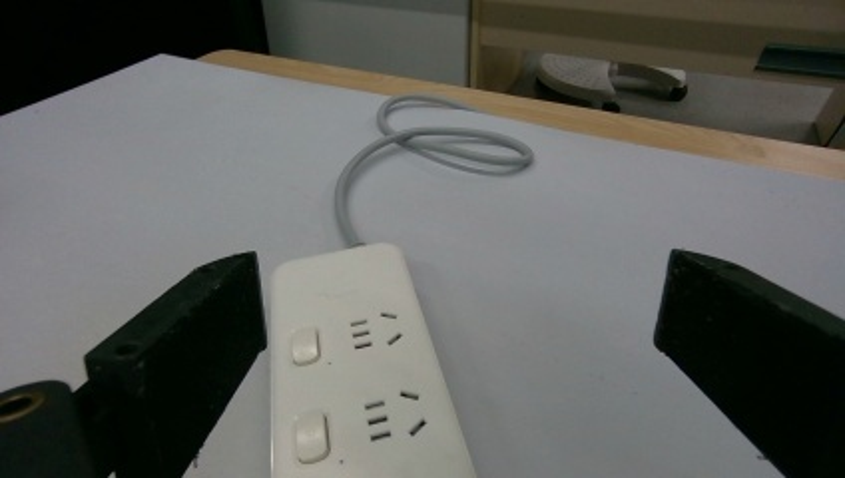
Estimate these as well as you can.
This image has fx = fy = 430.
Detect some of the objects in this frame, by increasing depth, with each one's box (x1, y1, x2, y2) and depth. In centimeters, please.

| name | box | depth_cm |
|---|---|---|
| white power strip | [271, 245, 474, 478] | 17.6 |
| white office chair base | [536, 54, 688, 112] | 165.0 |

